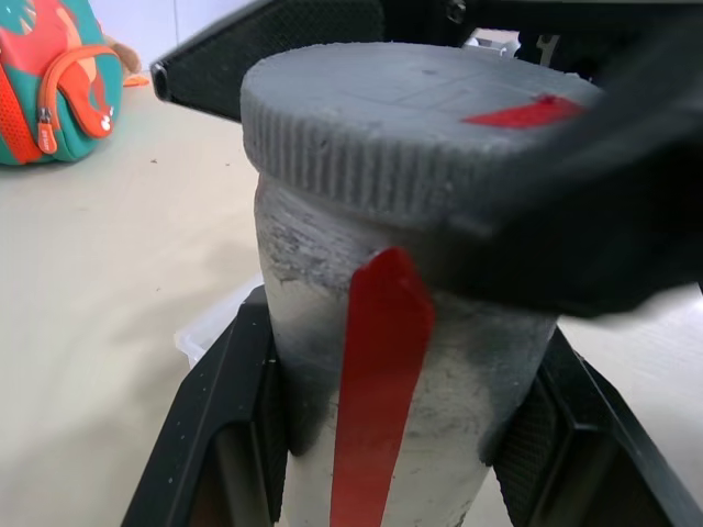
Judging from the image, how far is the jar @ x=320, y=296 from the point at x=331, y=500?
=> That's roughly 1.5 in.
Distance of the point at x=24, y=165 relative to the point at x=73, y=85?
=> It comes to 4.1 in.
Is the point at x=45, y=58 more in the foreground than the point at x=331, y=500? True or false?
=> false
